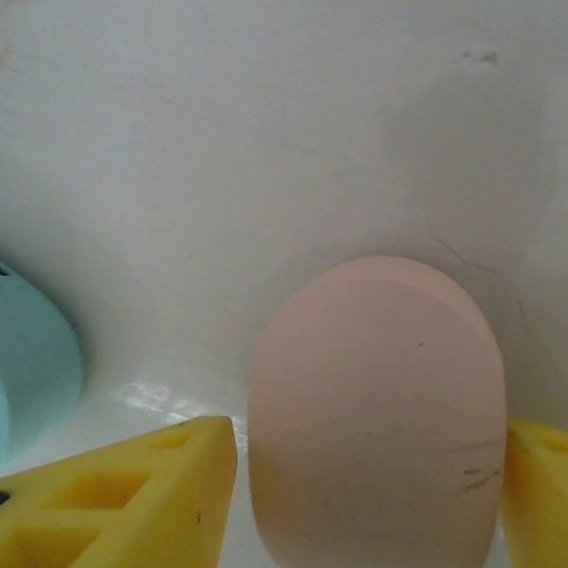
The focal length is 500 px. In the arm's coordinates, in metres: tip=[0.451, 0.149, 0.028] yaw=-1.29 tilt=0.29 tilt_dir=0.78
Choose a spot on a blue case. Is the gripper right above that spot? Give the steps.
Blue case: pixel (3, 378)
Spot straight below the gripper: (364, 441)
Offset right in the picture ≈ -0.063 m
Offset up in the picture ≈ 0.013 m
Picture right, in the arm's axes = (cos(yaw), sin(yaw)) = (cos(-1.29), sin(-1.29)) = (0.277, -0.961)
Picture up, in the arm's axes = (-sin(yaw), cos(yaw)) = (0.961, 0.277)
Move = offset right * picture right + offset up * picture up = -0.063 * (0.277, -0.961) + 0.013 * (0.961, 0.277) = (-0.005, 0.064) m
New position = tip + move = (0.451, 0.149) + (-0.005, 0.064) = (0.446, 0.213) m
Length of the move = sqrt((-0.005)^2 + 0.064^2) = 0.064 m
Lined up (within 0.02 m)? 0.064 >= 0.02, so no
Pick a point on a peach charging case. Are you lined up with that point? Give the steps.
Peach charging case: pixel (379, 402)
Spot straight below the gripper: (364, 441)
Offset right in the picture ≈ 0.005 m
Offset up in the picture ≈ 0.017 m
Picture right, in the arm's axes = (cos(yaw), sin(yaw)) = (cos(-1.29), sin(-1.29)) = (0.277, -0.961)
Picture up, in the arm's axes = (-sin(yaw), cos(yaw)) = (0.961, 0.277)
Move = offset right * picture right + offset up * picture up = 0.005 * (0.277, -0.961) + 0.017 * (0.961, 0.277) = (0.018, 0.000) m
New position = tip + move = (0.451, 0.149) + (0.018, 0.000) = (0.469, 0.149) m
Length of the move = sqrt(0.018^2 + 0.000^2) = 0.018 m
Lined up (within 0.02 m)? 0.018 < 0.02, so yes
